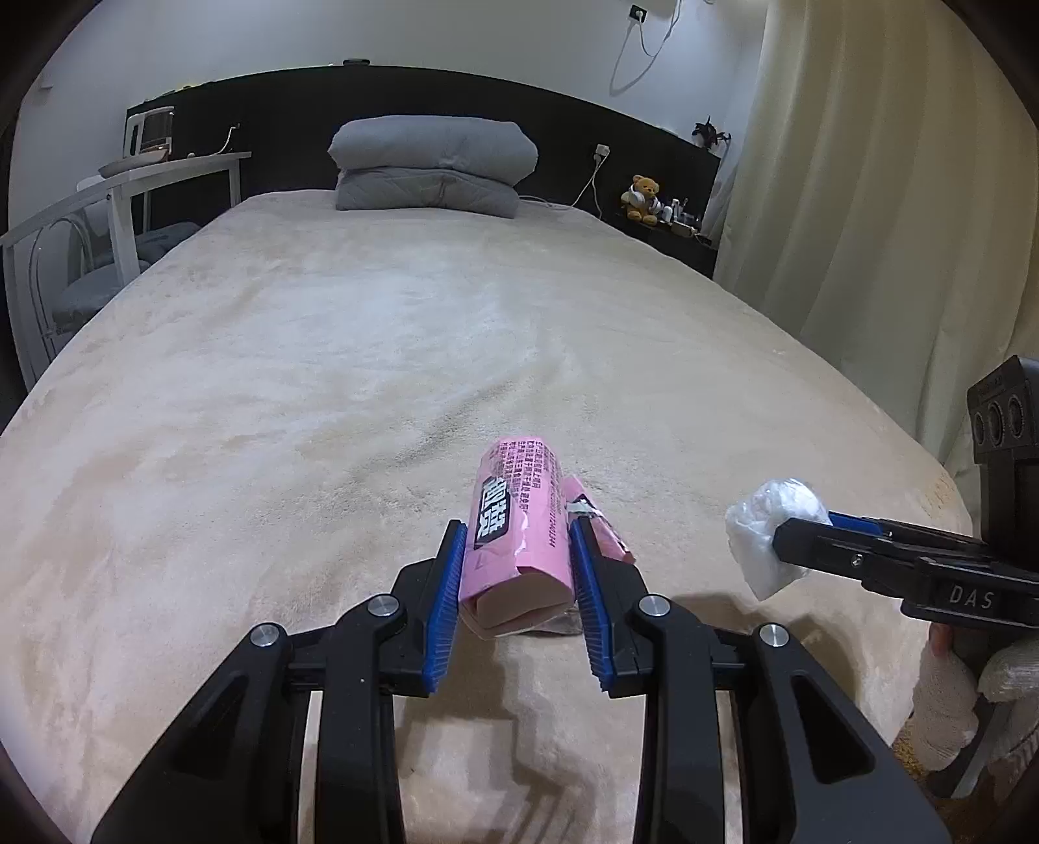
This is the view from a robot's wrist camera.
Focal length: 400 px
the pink packet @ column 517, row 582 is the destination; in depth from the camera, the teddy bear goes closer
The vertical direction in the picture that takes the teddy bear to the pink packet is down.
